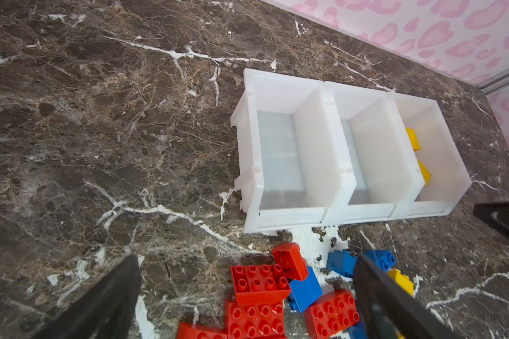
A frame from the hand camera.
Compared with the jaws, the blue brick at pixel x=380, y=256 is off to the right.
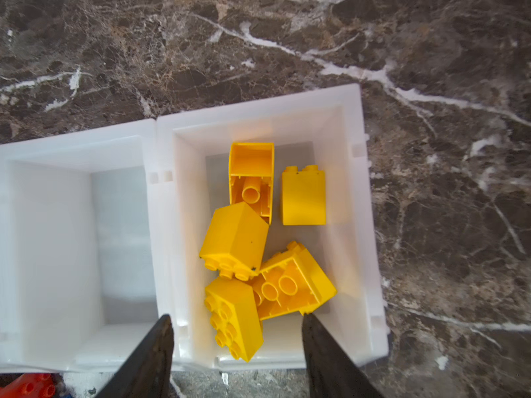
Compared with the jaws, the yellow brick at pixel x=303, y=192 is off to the right.
